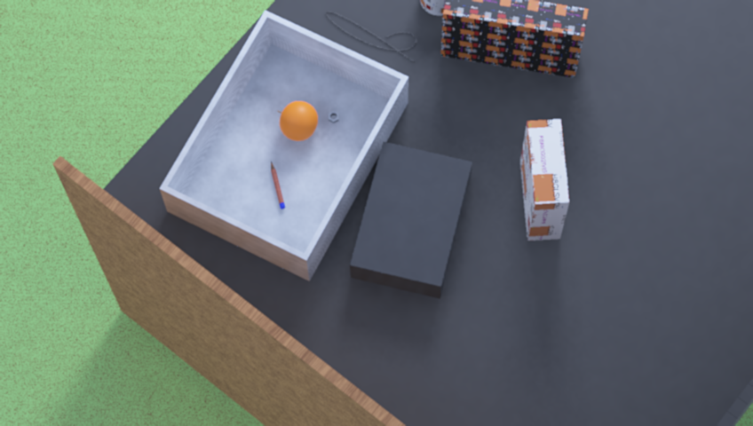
**Report the depth value at the box @ [544, 179].**
11 ft.

**Work out how far point [313, 201] is from the camera's viewpoint.**
11 ft.

**Between point [267, 169] and the box @ [544, 179], what's the distance?**
2 ft.

**Distance of point [445, 41] from camera < 6.7 ft? Answer yes or no.**
No.

**Find the depth of the pen @ [277, 186].**
11 ft.

